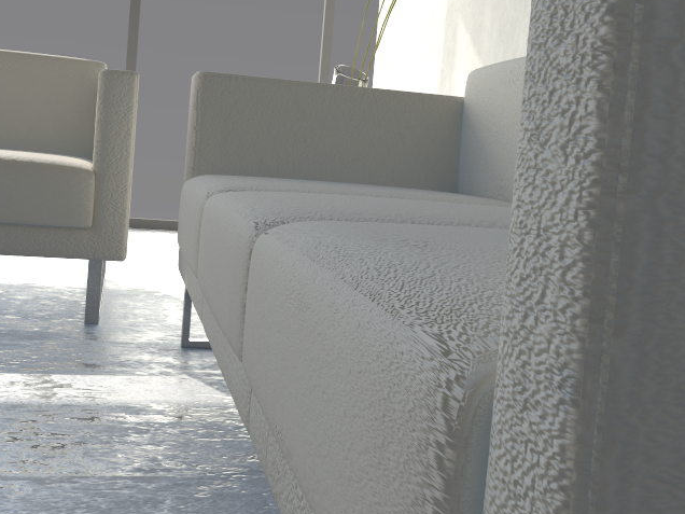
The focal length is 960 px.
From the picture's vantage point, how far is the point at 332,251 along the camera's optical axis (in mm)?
628

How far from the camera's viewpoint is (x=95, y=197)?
7.20 feet

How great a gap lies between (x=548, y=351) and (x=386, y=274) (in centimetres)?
23

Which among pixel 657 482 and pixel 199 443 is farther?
pixel 199 443

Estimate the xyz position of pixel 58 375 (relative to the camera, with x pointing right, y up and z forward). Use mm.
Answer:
(-511, -213, 1738)

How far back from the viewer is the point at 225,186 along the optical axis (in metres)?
1.51

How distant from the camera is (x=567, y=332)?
285 mm

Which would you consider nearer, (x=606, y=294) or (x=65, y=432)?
(x=606, y=294)

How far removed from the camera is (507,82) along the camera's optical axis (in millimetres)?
1852

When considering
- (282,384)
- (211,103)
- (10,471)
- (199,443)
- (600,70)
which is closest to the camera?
(600,70)

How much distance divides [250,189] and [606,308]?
1.26m

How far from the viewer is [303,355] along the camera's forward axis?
1.93ft

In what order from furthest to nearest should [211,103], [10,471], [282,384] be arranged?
[211,103] → [10,471] → [282,384]

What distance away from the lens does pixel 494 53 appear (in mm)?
2571

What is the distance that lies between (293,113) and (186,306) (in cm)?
47

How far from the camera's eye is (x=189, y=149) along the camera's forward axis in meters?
2.02

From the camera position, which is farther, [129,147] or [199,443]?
[129,147]

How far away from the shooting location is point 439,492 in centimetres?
37

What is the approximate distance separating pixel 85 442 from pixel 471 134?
1063mm

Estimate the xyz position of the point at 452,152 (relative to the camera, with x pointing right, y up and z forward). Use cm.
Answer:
(25, 23, 213)

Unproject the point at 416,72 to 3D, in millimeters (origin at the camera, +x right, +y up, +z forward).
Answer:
(255, 637, 3271)

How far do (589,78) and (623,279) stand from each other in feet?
0.20

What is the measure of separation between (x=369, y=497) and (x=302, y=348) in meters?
0.17
